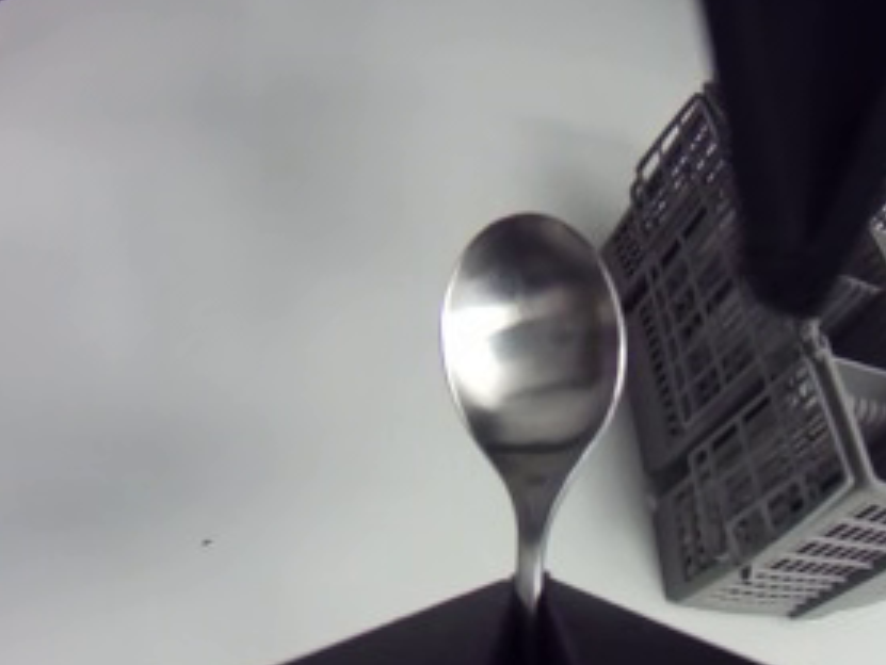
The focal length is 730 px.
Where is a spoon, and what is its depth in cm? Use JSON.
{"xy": [526, 318], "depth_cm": 10.9}
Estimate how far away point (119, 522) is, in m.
0.219
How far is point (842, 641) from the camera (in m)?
0.322
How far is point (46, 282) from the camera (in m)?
0.251
